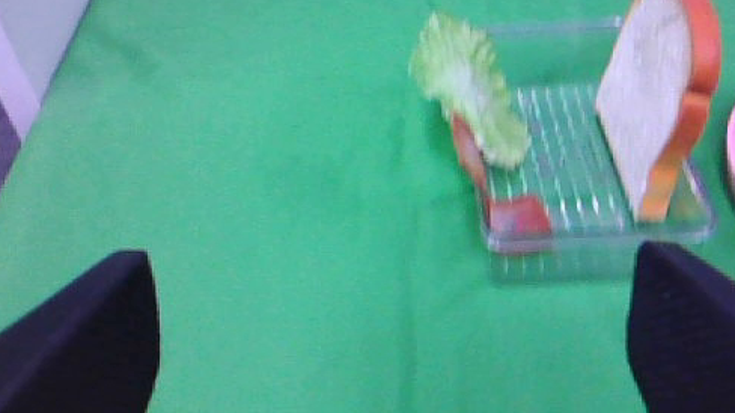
finger-to-bread @ x=658, y=82 gap	369 millimetres
